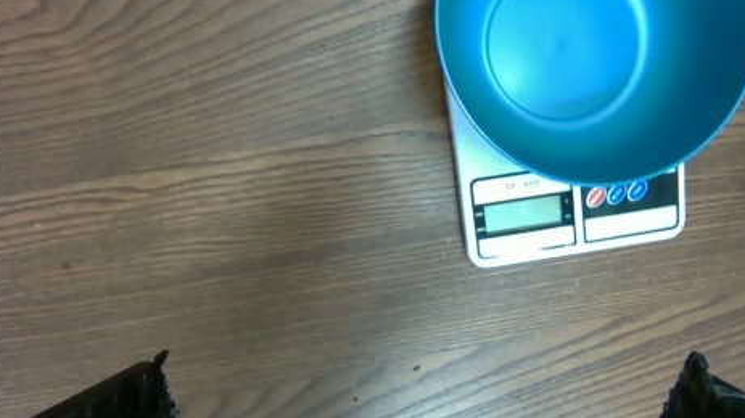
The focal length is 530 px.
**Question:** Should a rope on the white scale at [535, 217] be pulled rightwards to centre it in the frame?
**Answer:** no

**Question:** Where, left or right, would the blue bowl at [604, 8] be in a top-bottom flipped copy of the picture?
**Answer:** right

